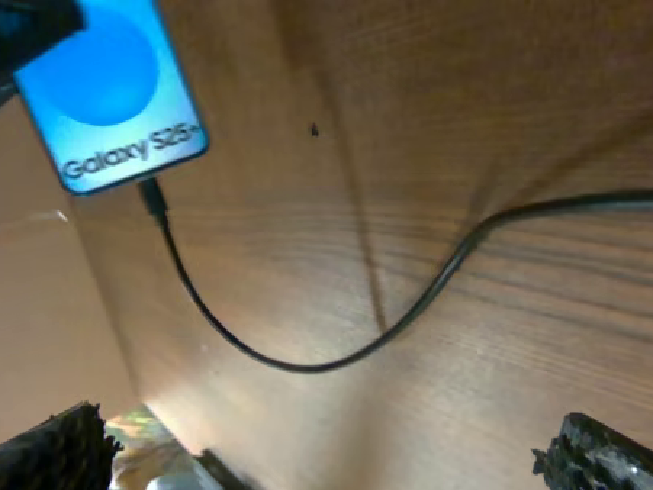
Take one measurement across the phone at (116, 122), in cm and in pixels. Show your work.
Real size ≈ 7.2 cm
Endpoints: (81, 31), (139, 178)
Size in the image = √((139 − 81)² + (178 − 31)²) = 158 px
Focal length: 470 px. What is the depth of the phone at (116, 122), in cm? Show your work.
Depth = focal length × real size / size in the image = 470 × 7.2 / 158 = 21.4 cm
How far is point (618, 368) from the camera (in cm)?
15.6
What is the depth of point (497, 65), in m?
0.153
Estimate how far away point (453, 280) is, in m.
0.200
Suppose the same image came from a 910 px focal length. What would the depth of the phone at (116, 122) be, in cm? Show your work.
Depth = focal length × real size / size in the image = 910 × 7.2 / 158 = 41.5 cm
